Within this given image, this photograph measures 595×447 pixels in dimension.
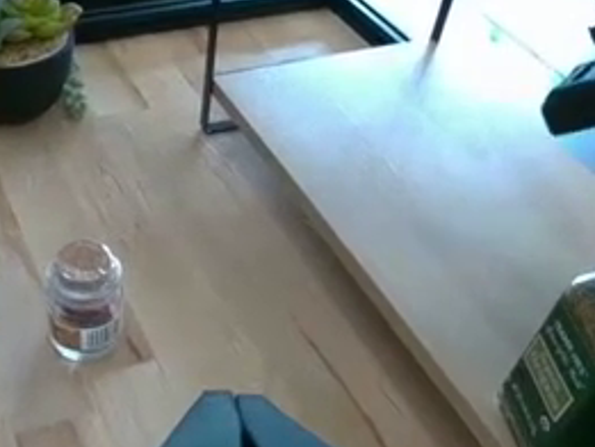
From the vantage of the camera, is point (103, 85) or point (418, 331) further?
point (103, 85)

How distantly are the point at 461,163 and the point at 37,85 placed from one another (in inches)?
11.65

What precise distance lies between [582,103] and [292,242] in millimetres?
197

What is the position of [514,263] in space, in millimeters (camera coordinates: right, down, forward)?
(120, 24, 446)

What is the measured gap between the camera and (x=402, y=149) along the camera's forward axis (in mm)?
515

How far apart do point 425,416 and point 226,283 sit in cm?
13.8

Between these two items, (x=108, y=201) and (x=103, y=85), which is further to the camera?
(x=103, y=85)

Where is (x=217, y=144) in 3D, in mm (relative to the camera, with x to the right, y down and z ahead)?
(-61, -58, 557)

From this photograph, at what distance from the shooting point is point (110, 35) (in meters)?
0.65

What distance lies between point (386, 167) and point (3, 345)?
26.5 cm

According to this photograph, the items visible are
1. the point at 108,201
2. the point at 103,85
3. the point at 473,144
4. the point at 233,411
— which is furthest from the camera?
the point at 103,85

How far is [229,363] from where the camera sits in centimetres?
40.8

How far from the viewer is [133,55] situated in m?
0.63

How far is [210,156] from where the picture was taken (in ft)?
1.79

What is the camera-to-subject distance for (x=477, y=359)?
385mm

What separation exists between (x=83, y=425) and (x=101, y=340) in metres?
0.05

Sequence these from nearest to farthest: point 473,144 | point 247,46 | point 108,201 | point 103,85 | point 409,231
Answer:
1. point 409,231
2. point 108,201
3. point 473,144
4. point 103,85
5. point 247,46

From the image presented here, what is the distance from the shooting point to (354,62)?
0.59 m

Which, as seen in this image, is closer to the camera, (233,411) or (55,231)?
(233,411)

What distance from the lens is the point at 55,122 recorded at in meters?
0.55

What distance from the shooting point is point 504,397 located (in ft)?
1.19

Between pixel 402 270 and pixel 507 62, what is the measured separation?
0.27 meters

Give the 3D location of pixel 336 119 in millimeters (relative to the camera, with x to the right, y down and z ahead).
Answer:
(24, -70, 528)
